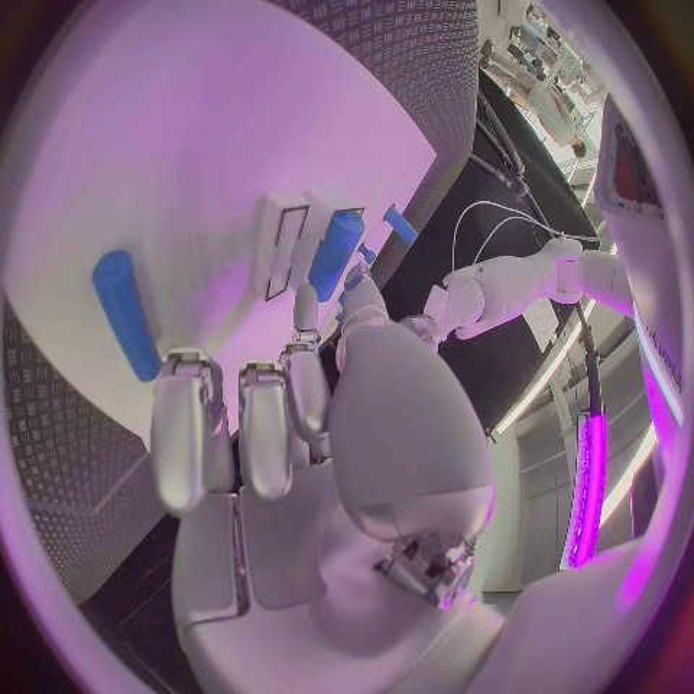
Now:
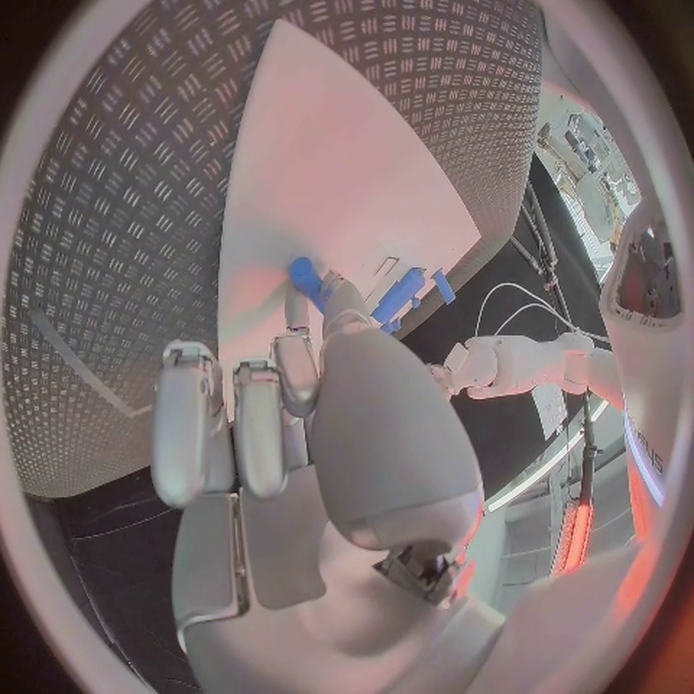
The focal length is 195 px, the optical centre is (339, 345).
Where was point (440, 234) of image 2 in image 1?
[378, 157]
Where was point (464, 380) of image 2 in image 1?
[450, 324]
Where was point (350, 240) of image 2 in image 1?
[209, 215]
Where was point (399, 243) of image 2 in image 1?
[311, 185]
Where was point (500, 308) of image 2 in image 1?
[475, 231]
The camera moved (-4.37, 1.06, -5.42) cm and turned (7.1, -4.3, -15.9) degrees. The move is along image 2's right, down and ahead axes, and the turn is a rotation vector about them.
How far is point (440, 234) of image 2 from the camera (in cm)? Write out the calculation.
In image 1: (378, 157)
Lens distortion: too large to triangulate
Depth ≈ 19.1 cm
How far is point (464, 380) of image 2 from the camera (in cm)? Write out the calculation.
In image 1: (450, 324)
Lens distortion: too large to triangulate
Depth ≈ 36.9 cm
